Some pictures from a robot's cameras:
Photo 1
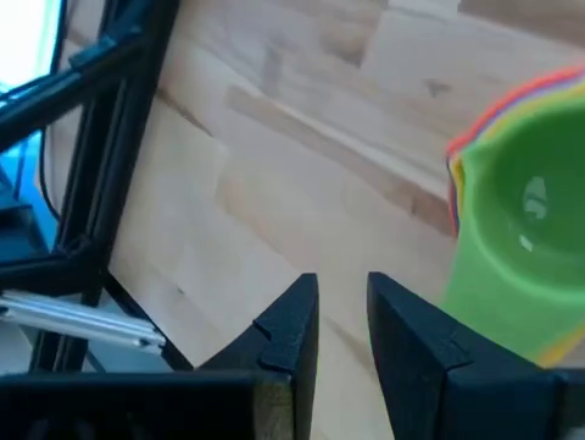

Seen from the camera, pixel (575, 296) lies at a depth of 0.123 metres.
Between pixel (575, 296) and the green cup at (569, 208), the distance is 0.036 metres.
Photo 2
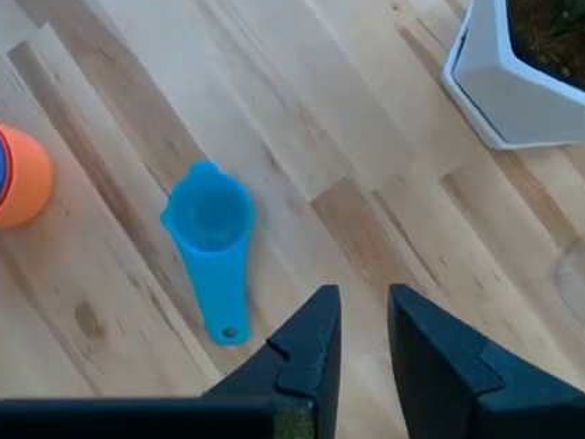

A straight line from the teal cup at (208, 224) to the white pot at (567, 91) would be 0.247 metres long.
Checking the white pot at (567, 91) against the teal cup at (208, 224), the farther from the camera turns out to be the teal cup.
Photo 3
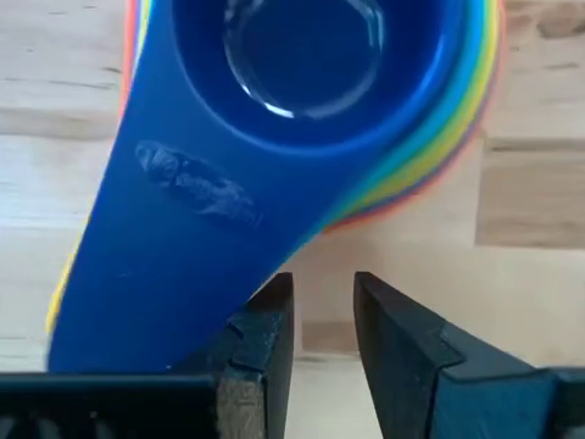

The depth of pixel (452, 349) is 0.064 metres.
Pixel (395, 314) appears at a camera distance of 0.078 metres.
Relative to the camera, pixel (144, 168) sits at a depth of 0.077 metres.
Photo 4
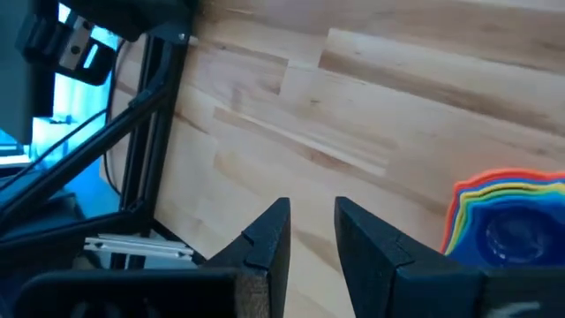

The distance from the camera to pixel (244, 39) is 0.376 metres.
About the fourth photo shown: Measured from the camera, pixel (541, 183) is 0.187 metres away.
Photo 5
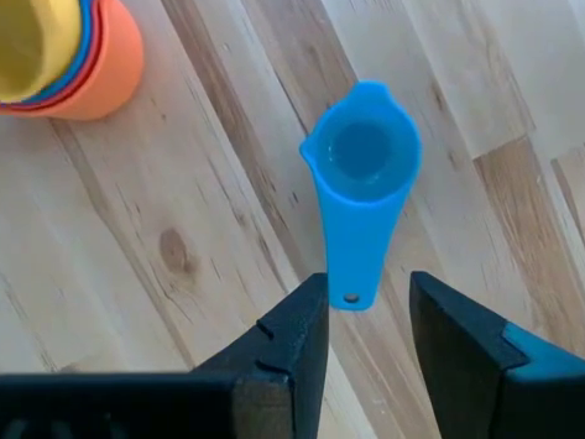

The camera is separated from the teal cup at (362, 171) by 0.235 metres.
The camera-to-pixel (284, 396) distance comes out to 0.052 metres.
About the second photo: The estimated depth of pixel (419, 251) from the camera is 0.337 metres.
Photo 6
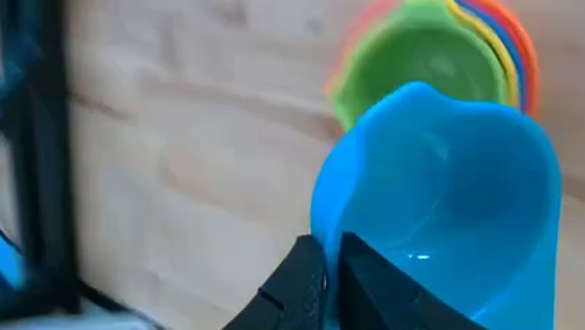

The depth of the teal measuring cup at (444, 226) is 0.133 metres.
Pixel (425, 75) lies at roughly 0.183 metres from the camera.
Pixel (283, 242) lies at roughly 0.313 metres from the camera.
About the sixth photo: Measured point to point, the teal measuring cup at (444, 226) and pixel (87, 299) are 0.432 metres apart.
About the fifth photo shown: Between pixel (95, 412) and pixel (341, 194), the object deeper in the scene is pixel (341, 194).
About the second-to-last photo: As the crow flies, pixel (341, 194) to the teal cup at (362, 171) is 0.021 metres.
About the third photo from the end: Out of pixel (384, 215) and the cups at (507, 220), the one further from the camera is pixel (384, 215).
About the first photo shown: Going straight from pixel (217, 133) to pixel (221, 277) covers 0.113 metres.
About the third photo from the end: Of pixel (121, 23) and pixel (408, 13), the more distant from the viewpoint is pixel (408, 13).
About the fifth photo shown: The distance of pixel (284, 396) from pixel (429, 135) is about 0.222 metres.
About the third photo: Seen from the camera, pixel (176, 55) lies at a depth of 0.073 metres.
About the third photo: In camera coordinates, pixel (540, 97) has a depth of 0.143 metres.
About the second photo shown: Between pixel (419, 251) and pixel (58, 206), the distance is 0.290 metres.
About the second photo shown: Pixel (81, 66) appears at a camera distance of 0.382 metres.
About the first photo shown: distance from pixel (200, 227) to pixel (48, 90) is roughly 0.148 metres
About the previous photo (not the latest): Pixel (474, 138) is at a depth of 0.238 metres.
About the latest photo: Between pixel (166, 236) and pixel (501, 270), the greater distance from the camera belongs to pixel (166, 236).
